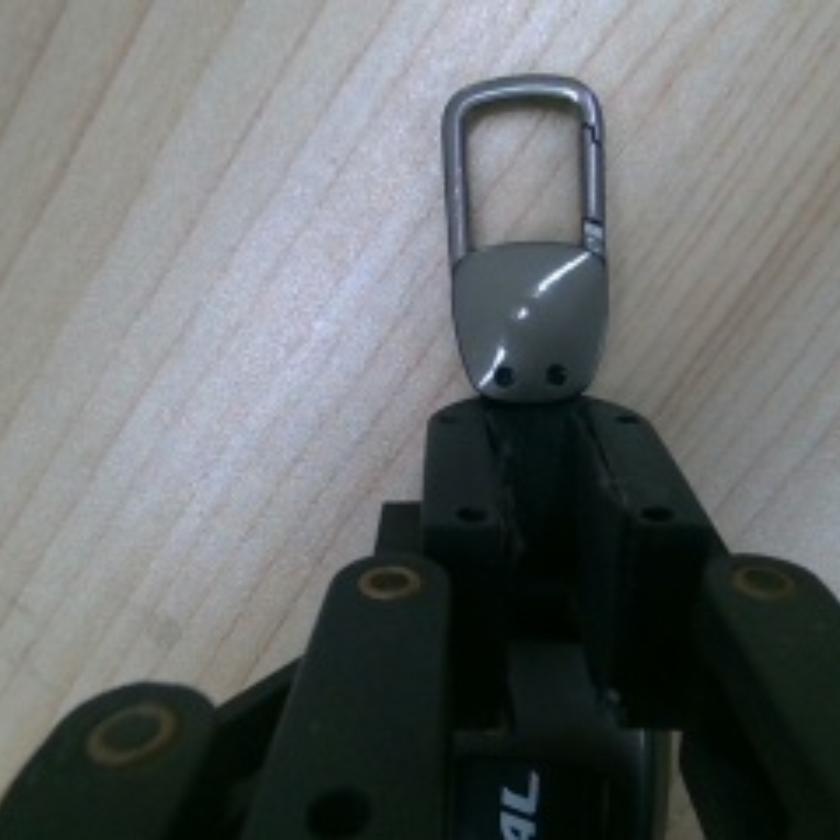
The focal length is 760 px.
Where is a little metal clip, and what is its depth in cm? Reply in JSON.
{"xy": [530, 288], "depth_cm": 8.4}
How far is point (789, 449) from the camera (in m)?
0.110
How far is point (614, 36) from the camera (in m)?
0.101
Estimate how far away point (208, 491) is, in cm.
11.8
